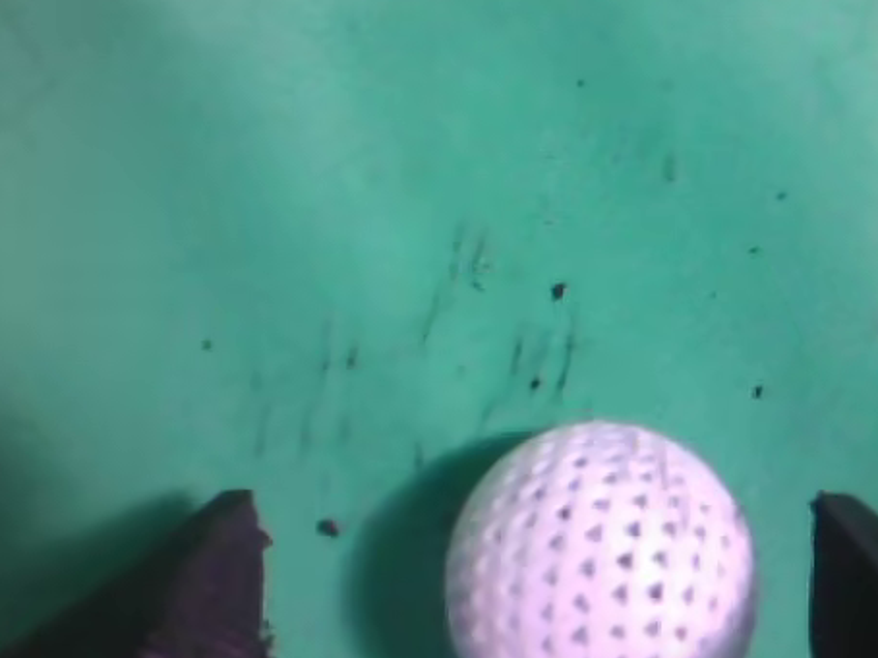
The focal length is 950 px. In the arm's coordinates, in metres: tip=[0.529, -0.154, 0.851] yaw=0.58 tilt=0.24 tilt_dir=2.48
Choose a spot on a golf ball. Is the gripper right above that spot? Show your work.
Golf ball: at (600, 587)
Going straight down, the gripper lands at: (529, 469)
Offset right in the picture ≈ 0.010 m
Offset up in the picture ≈ -0.011 m
Picture right, in the arm's axes = (cos(yaw), sin(yaw)) = (cos(0.58), sin(0.58)) = (0.836, 0.548)
Picture up, in the arm's axes = (-sin(yaw), cos(yaw)) = (-0.548, 0.836)
Move = offset right × picture right + offset up × picture up = 0.010 × (0.836, 0.548) + (-0.011) × (-0.548, 0.836) = (0.014, -0.004) m
Goal = tip + move = (0.529, -0.154) + (0.014, -0.004) = (0.543, -0.158) m
Distance to move = √(0.014² + (-0.004)²) = 0.015 m
Lined up (within 0.02 m)? 0.015 < 0.02, so yes
